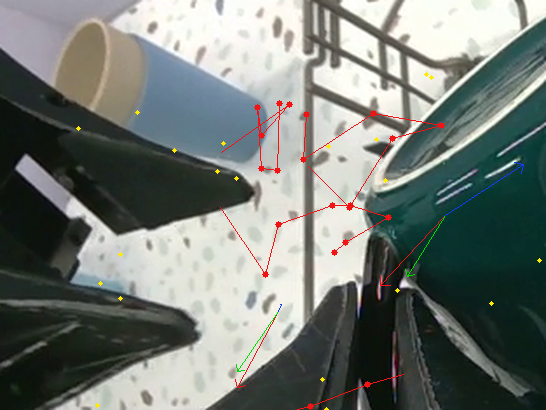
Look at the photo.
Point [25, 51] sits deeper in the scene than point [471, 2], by 462 millimeters.
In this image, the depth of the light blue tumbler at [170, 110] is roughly 544 millimeters.
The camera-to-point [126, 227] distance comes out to 303 millimeters.
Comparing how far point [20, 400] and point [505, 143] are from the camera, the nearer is point [505, 143].
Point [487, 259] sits 120 millimeters from the camera.
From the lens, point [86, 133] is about 270 millimeters away.
